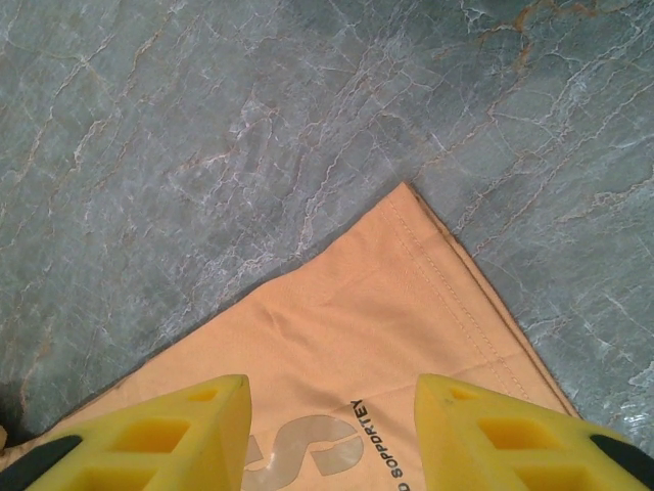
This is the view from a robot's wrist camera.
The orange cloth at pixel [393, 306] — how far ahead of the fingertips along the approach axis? Roughly 4.0 in.
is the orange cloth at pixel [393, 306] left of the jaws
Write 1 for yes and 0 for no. 0
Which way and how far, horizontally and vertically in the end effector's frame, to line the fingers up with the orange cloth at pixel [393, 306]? 1.2 in to the right, 1.8 in down.
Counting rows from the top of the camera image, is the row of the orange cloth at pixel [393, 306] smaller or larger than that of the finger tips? Smaller.
